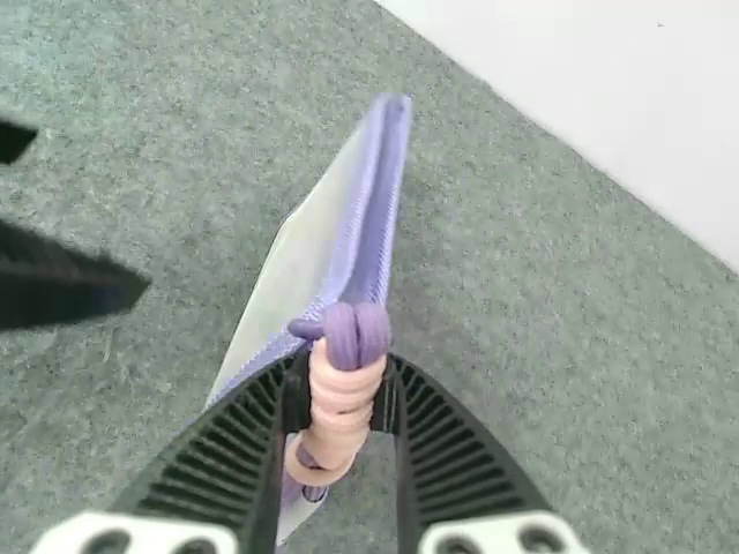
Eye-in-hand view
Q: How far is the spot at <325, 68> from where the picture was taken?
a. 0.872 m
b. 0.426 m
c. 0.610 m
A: b
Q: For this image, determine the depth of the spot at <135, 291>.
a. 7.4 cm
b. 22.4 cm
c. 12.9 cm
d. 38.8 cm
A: c
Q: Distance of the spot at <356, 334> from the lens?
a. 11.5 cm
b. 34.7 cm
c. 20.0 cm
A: a
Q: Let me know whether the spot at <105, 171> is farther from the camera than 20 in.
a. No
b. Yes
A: a
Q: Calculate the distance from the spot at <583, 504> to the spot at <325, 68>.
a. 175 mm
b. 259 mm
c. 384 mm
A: c
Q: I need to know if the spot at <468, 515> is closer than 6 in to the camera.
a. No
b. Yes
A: b
